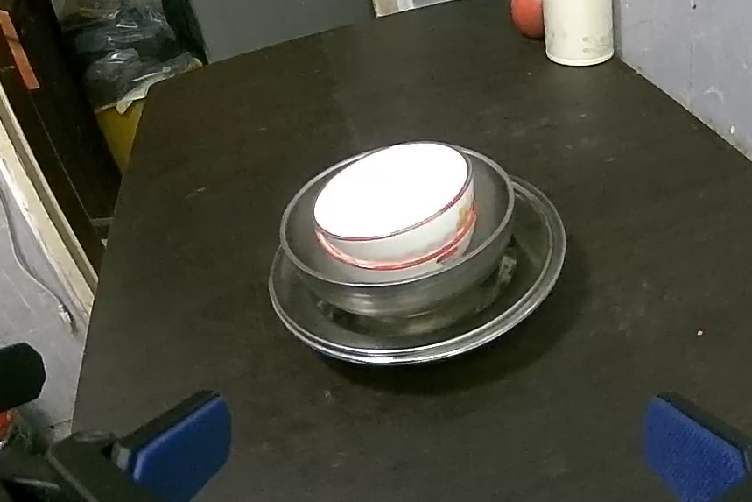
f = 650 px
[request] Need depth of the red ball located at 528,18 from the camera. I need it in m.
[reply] 0.615 m
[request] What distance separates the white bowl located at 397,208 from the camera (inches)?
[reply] 13.0 in
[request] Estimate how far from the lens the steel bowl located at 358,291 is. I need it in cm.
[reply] 31.9 cm
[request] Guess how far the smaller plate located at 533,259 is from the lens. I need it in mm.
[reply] 351 mm
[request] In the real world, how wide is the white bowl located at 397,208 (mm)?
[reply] 88 mm
